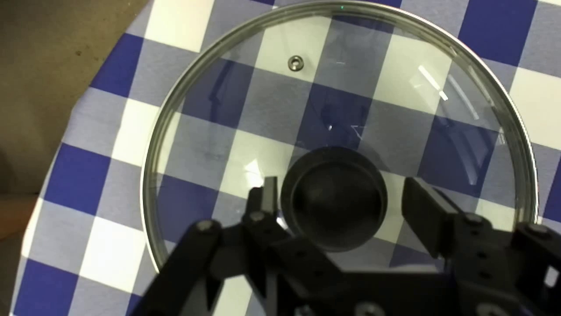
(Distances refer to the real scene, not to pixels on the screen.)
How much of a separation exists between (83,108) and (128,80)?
3.9 centimetres

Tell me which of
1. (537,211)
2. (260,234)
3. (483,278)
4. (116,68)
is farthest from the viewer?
(116,68)

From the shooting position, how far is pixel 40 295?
233mm

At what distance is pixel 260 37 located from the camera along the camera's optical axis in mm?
214

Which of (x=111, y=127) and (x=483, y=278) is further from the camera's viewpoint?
(x=111, y=127)

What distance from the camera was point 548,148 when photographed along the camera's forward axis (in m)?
0.201

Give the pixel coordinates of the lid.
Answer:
(281, 101)

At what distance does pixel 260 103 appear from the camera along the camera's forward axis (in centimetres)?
21.5

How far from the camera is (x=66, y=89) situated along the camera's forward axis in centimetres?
101.7

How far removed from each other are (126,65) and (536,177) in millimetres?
276

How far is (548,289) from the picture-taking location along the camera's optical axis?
0.117 metres

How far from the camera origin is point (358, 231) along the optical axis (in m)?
0.165

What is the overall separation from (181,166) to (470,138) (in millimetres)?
190

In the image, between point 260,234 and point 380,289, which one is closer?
point 380,289

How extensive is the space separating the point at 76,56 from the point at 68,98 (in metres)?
0.135

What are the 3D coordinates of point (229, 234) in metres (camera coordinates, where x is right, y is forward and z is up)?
(-0.019, 0.118, -0.028)

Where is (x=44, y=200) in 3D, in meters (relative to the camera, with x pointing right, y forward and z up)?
(-0.170, 0.231, -0.030)

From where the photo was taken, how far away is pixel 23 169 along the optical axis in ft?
3.397
